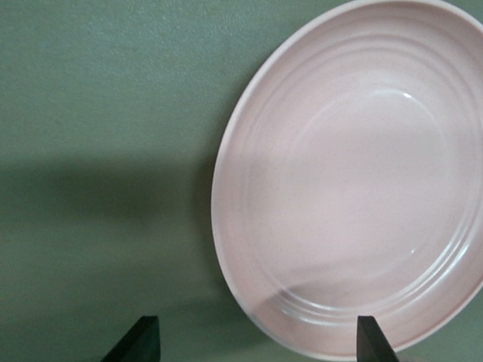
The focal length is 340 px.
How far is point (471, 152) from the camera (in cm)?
21.3
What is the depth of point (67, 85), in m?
0.138
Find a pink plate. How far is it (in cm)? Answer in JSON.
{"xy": [372, 175], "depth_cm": 19.6}
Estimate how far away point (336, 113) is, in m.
0.179
